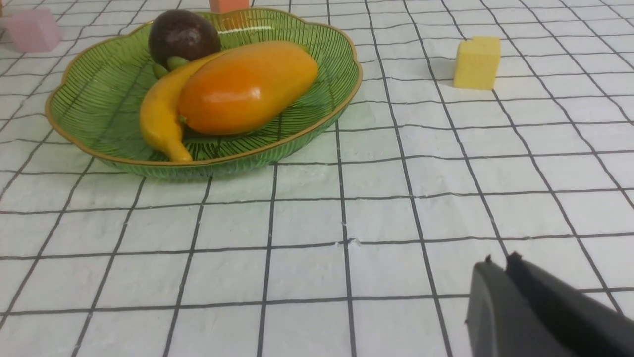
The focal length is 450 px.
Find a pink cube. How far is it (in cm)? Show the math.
Location: (33, 29)
Endpoints: (13, 41), (55, 21)
Size in pixels = sqrt((55 - 13)**2 + (41 - 21)**2) = 47 px
Physical size ~ 4.8 cm
Distance from the camera = focal length * physical size / size in pixels = 450 * 4.8 / 47 = 46.0 cm
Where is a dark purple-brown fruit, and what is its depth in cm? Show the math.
Location: (184, 35)
Endpoints: (148, 44), (213, 26)
Size in pixels = sqrt((213 - 148)**2 + (44 - 26)**2) = 67 px
Physical size ~ 5.8 cm
Distance from the camera = focal length * physical size / size in pixels = 450 * 5.8 / 67 = 39.0 cm
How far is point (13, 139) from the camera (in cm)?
37.2
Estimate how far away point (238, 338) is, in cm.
23.8
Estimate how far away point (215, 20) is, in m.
0.453
